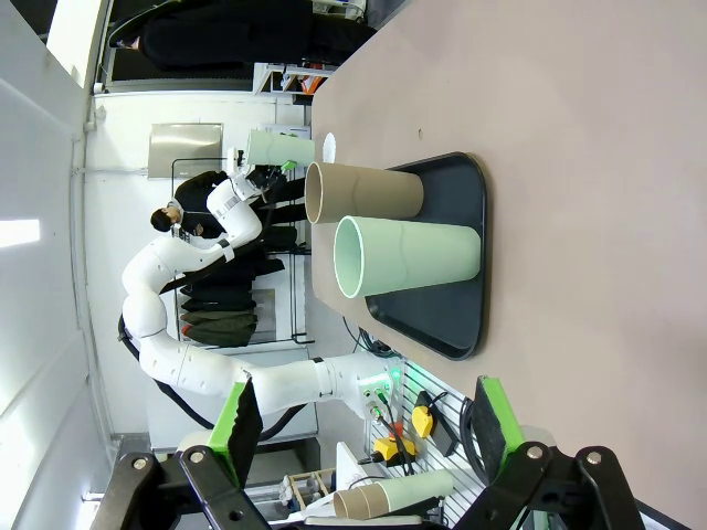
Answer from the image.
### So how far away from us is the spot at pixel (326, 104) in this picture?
roughly 95.5 cm

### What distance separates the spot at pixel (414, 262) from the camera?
roughly 41.2 cm

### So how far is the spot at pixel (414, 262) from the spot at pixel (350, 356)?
roughly 65.7 cm

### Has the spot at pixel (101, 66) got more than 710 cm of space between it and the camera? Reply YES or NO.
NO

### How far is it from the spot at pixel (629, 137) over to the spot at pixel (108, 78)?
roughly 458.2 cm

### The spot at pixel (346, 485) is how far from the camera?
roughly 120.9 cm

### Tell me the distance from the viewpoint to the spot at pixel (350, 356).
roughly 102.7 cm

